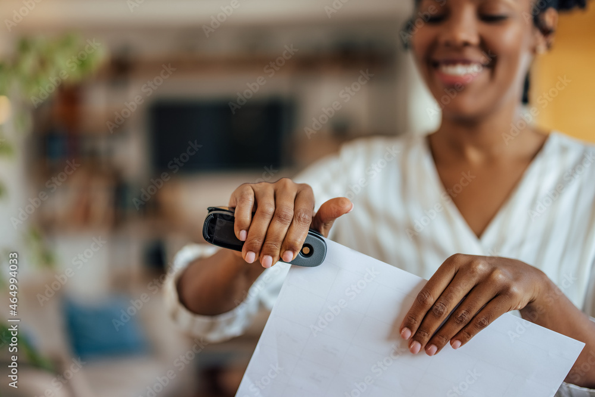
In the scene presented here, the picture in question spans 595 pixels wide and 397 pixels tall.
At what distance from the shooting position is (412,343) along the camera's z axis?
0.58m

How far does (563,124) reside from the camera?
2.11 m

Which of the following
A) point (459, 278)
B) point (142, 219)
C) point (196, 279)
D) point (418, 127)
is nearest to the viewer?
point (459, 278)

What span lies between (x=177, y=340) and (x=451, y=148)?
6.34 feet

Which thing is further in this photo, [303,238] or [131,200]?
[131,200]

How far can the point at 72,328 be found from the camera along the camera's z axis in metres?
2.27

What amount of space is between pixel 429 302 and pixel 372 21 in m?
3.87

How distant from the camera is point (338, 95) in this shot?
4.23 m

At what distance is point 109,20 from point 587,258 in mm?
4172

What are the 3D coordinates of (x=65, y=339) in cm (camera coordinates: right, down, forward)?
(-103, 63, 217)

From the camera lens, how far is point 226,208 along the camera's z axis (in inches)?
24.3

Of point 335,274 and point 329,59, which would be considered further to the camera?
point 329,59

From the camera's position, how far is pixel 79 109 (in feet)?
13.7

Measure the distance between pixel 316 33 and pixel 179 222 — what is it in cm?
200

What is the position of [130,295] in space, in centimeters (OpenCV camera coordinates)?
(-121, 71, 355)

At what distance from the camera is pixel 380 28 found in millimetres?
4125

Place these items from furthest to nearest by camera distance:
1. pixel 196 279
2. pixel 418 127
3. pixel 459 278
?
pixel 418 127, pixel 196 279, pixel 459 278

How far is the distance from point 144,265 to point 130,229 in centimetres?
36

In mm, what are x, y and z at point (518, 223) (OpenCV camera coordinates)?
(394, 45, 869)

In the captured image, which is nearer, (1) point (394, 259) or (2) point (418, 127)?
(1) point (394, 259)

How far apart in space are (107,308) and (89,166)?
2.13m

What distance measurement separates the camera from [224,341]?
117 inches

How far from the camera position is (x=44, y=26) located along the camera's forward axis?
4051mm
